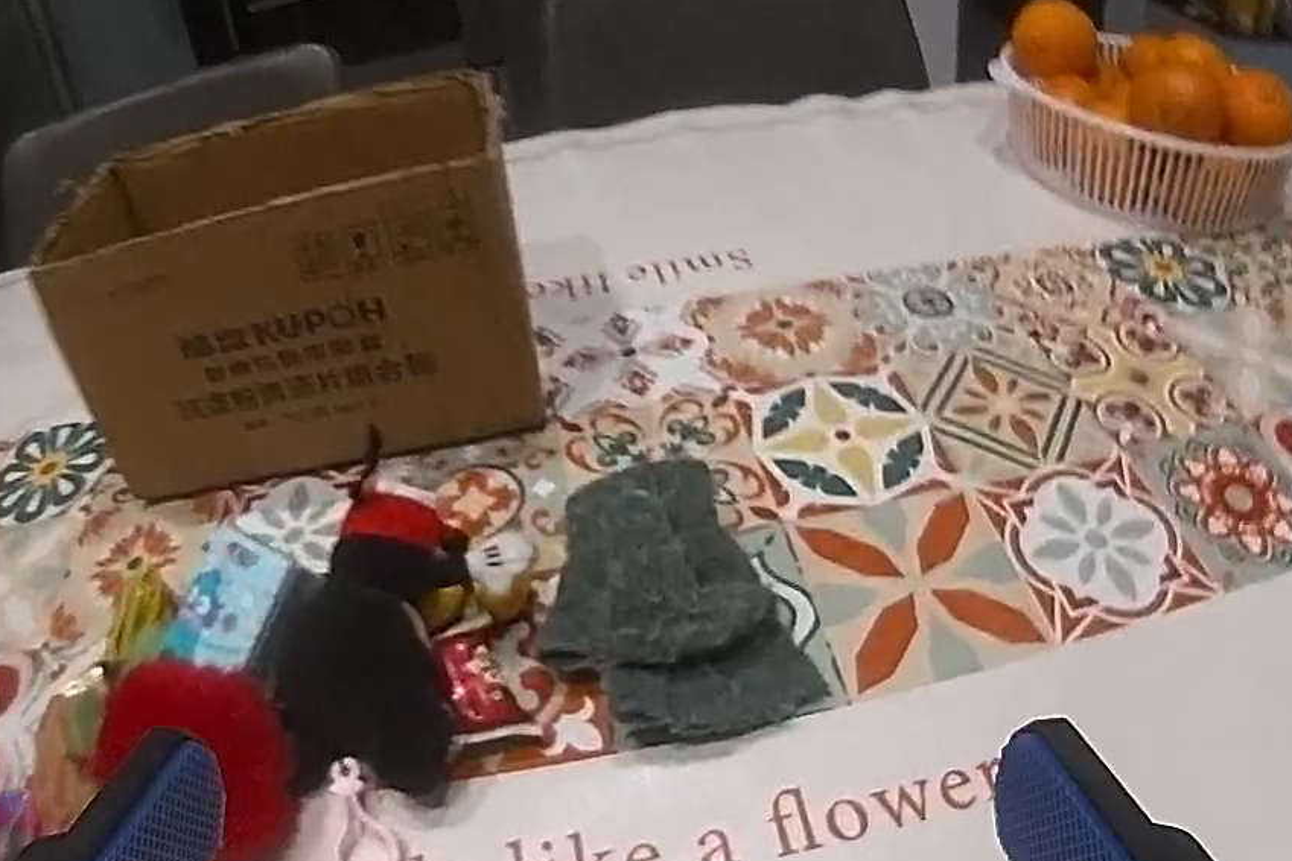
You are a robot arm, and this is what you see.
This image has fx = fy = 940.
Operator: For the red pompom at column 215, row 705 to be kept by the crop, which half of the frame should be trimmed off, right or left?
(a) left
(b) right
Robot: (b) right
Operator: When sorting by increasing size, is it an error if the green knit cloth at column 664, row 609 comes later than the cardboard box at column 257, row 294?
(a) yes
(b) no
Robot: (a) yes
